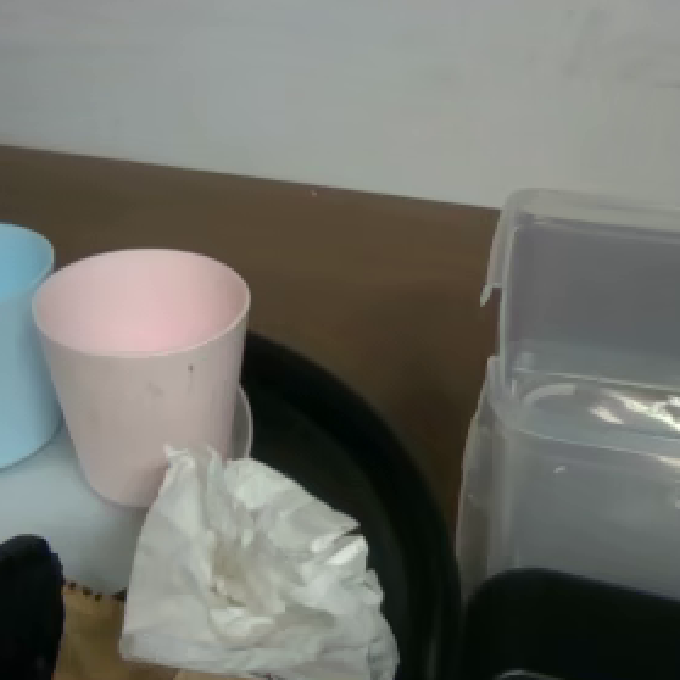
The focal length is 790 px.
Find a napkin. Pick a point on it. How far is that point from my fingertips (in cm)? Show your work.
Where the fingertips would meet: at (432, 580), depth: about 9.5 cm
Napkin: at (254, 588), depth: about 22.4 cm
Forward = object depth - fingertip depth = 22.4 - 9.5 = 12.9 cm
Right of the fingertips: about -5.1 cm
Down from the fingertips: about 5.0 cm
Total distance = sqrt(forward^2 + right^2 + down^2) = sqrt(12.9^2 + (-5.1)^2 + 5.0^2) = 14.7 cm
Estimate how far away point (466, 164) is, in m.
0.617
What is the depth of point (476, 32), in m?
0.567
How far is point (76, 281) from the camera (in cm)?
30.9
